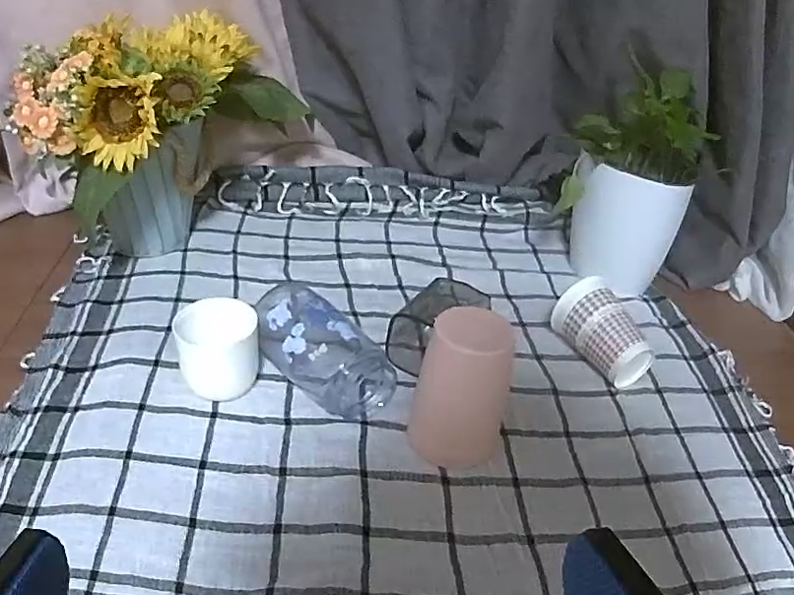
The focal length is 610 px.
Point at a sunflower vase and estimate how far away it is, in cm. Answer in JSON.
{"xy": [151, 137], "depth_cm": 50.6}
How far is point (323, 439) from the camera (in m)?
0.47
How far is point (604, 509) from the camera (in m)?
0.41
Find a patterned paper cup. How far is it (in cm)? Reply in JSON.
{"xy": [601, 331], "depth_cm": 51.1}
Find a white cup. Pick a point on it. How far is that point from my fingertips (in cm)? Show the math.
Where the fingertips would meet: at (313, 520), depth ≈ 13.1 cm
White cup: at (217, 346), depth ≈ 45.5 cm
Forward = object depth − fingertip depth = 45.5 − 13.1 = 32.4 cm
Right of the fingertips ≈ -7.3 cm
Down from the fingertips ≈ -4.7 cm
Straight-line distance = √(forward² + right² + down²) = √(32.4² + (-7.3)² + (-4.7)²) = 33.5 cm
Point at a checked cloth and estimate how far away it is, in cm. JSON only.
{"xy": [323, 561], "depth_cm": 38.1}
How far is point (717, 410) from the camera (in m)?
0.49
